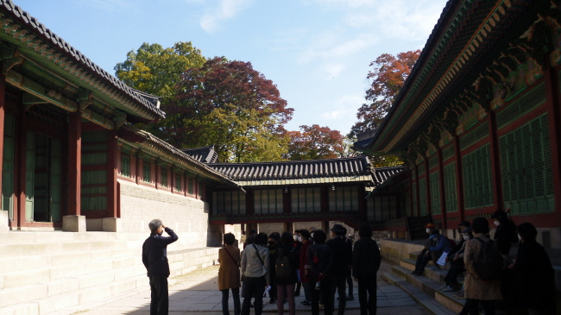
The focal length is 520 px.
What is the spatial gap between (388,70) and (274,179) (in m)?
12.1

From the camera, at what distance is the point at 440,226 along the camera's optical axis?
18.2 metres

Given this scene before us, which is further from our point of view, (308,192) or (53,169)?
(308,192)

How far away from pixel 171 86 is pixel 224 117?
8354mm

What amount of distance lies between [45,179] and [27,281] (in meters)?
5.95

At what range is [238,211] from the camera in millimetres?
33719

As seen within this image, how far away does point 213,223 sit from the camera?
1283 inches

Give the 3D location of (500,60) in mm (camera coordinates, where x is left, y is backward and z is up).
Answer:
(-4315, -10172, 1899)

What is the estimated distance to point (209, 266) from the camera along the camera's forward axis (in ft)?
79.5

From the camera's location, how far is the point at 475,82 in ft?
38.7

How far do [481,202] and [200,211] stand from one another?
20.2 metres

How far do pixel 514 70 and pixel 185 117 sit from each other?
119ft

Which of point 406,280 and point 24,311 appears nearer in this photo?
point 24,311

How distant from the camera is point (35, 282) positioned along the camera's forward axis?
1030 cm

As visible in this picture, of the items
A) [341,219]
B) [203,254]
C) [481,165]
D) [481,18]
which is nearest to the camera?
[481,18]

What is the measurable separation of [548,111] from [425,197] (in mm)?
12583

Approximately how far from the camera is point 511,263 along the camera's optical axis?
672 centimetres

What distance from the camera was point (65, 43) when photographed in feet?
38.7

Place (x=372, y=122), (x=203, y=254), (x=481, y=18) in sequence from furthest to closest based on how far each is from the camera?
(x=372, y=122), (x=203, y=254), (x=481, y=18)

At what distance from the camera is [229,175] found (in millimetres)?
34406

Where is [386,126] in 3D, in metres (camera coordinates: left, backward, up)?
(-3.62, -17.72, 1.06)

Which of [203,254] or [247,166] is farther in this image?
[247,166]

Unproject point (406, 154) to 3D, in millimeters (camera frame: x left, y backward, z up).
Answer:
(-5431, -22391, 112)
